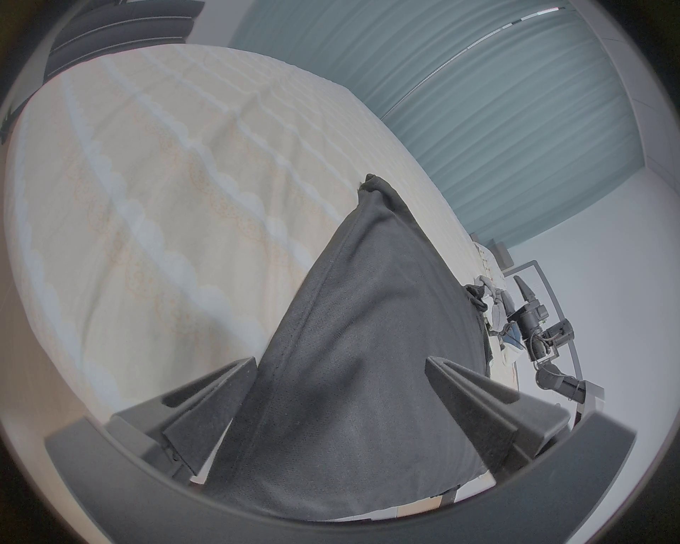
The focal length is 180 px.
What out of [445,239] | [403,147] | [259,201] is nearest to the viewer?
[259,201]

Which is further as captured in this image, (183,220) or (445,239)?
(445,239)

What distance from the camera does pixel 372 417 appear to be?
123 mm

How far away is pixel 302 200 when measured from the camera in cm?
17.6

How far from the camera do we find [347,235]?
185mm

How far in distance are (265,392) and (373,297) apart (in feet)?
0.404

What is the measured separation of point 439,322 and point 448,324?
45 mm

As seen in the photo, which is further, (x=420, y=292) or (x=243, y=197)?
(x=420, y=292)

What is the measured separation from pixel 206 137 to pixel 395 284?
0.828 ft

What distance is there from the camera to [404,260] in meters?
0.252

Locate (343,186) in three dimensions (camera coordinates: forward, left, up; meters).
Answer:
(0.240, -0.005, 0.119)

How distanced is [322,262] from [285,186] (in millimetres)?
87

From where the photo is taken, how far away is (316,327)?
12.7 cm

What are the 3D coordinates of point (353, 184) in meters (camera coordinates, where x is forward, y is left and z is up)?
(0.261, -0.021, 0.131)

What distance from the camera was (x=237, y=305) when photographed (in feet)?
0.336

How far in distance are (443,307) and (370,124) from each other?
0.737 metres

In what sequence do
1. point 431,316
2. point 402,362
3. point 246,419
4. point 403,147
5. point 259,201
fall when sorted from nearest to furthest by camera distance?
point 246,419, point 259,201, point 402,362, point 431,316, point 403,147

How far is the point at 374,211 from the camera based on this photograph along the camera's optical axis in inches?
9.35

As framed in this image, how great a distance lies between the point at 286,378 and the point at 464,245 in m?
0.996

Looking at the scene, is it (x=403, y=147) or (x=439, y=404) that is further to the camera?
(x=403, y=147)

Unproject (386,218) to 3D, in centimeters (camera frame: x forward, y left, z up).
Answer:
(27.0, -7.2, 8.2)

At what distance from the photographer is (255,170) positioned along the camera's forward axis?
0.150 meters

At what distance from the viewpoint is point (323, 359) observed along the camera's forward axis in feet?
0.395
